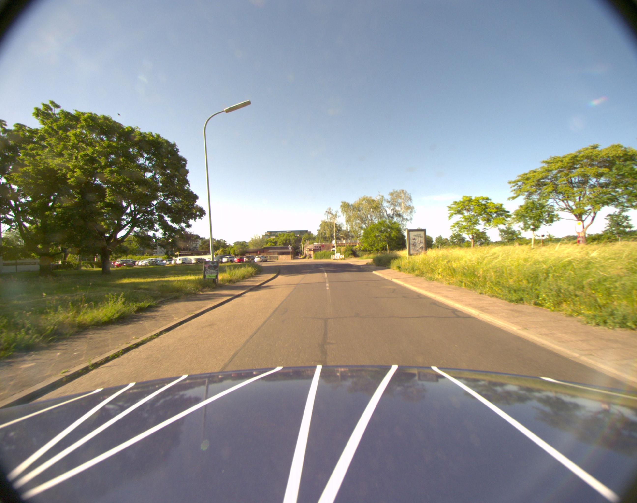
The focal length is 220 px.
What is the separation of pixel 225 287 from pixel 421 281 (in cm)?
983

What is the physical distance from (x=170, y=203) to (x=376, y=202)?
106ft

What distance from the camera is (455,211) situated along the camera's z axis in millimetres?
42174

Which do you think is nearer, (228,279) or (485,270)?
(485,270)

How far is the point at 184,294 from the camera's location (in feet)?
29.2

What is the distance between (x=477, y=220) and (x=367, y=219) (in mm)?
19590

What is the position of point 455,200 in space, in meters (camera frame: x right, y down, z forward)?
(25.90, -10.17, 42.69)

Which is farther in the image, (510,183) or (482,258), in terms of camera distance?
(510,183)

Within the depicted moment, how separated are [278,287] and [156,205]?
2061 centimetres

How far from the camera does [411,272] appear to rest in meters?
13.3

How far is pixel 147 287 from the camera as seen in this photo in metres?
11.4

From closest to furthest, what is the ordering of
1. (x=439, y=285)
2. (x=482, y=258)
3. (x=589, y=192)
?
1. (x=439, y=285)
2. (x=482, y=258)
3. (x=589, y=192)

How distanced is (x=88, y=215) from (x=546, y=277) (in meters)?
29.8

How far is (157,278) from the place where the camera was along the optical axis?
53.6 feet

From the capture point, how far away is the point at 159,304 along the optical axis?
7.57m

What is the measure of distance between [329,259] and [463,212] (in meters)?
26.4

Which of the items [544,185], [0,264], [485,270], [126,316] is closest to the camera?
[126,316]

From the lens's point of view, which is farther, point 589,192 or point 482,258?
point 589,192

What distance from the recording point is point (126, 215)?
19920mm

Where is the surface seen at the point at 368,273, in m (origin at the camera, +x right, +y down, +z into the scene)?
(3.62, 1.43, 16.55)

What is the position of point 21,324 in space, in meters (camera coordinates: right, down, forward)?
(-7.15, 1.69, 5.37)

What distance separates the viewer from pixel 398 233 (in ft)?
122

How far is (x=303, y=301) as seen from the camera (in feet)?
25.3
